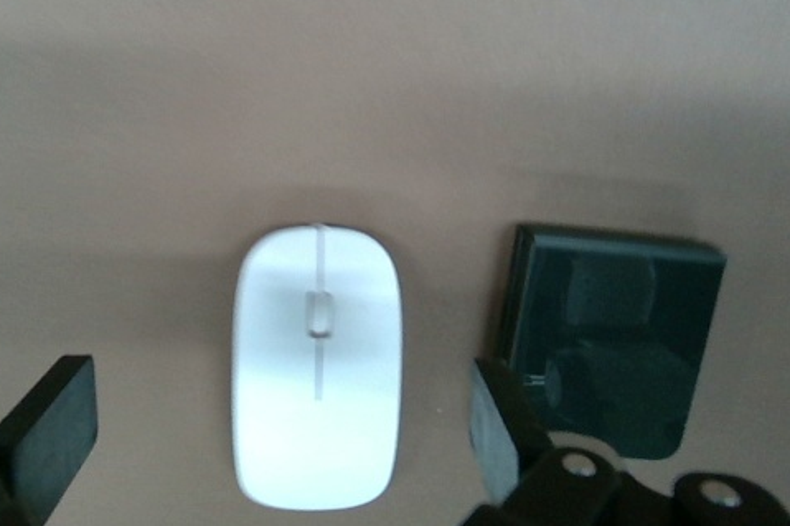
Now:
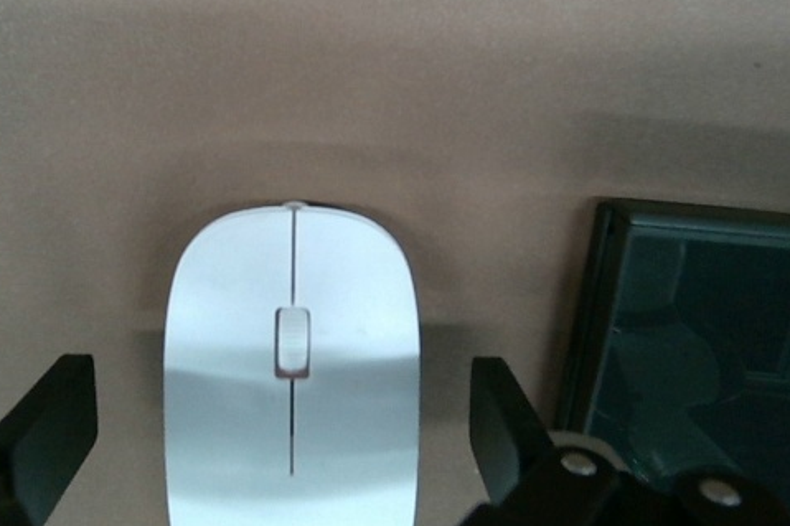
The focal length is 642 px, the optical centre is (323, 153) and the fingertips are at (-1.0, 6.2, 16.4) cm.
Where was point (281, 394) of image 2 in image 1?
[311, 348]
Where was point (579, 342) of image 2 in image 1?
[505, 323]
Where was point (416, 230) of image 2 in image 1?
[397, 243]
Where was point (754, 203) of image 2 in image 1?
[619, 227]
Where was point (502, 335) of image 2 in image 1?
[453, 318]
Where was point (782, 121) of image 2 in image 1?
[637, 173]
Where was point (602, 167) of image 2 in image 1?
[520, 200]
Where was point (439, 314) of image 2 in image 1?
[413, 301]
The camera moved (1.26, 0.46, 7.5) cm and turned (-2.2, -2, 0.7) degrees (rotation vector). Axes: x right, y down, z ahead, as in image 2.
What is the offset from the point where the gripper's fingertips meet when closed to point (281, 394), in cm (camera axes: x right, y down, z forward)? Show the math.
Match in image 1: (311, 348)
Lens distortion: small
Corrected for the turn = (311, 348) rotated by (2.2, 2, -0.7) degrees = (336, 321)
Shift in y = 321 - 394 = -73 px
Pixels from centre = 321 - 153 = 168 px
Depth = (focal length × move down - pixels from centre × move ahead) / shift = (642 × 0.46 - 168 × 7.5) / (-73) = (295.32 - 1260) / (-73) = -964.68 / (-73) = 13.2 cm
Right of the camera = (x - centre x) × depth / focal length = (281 - 323) × 13.2 / 642 = -0.9 cm
Down from the camera = (y - centre y) × depth / focal length = (394 - 153) × 13.2 / 642 = 5.0 cm
From the fingertips = (right, down, depth) - fingertips = (-0.9, 5.0, 13.2) - (-1.0, 6.2, 16.4) = (0.1, -1.2, -3.2) cm
Would the fingertips close on that exact spot? maybe
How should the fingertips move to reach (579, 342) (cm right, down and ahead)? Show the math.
Match in image 1: (505, 323)
Lens distortion: small
Corrected for the turn = (505, 323) rotated by (2.2, 2, -0.7) degrees = (530, 296)
Shift in x = 530 - 579 = -49 px
Pixels from centre = 530 - 323 = 207 px
Depth = (focal length × move right - pixels from centre × move ahead) / shift = (642 × 1.26 - 207 × 7.5) / (-49) = (808.92 - 1552.5) / (-49) = -743.58 / (-49) = 15.2 cm
Right of the camera = (x - centre x) × depth / focal length = (579 - 323) × 15.2 / 642 = 6.1 cm
Down from the camera = (y - centre y) × depth / focal length = (342 - 153) × 15.2 / 642 = 4.5 cm
From the fingertips = (right, down, depth) - fingertips = (6.1, 4.5, 15.2) - (-1.0, 6.2, 16.4) = (7.1, -1.7, -1.2) cm
Would the fingertips close on that exact spot? no
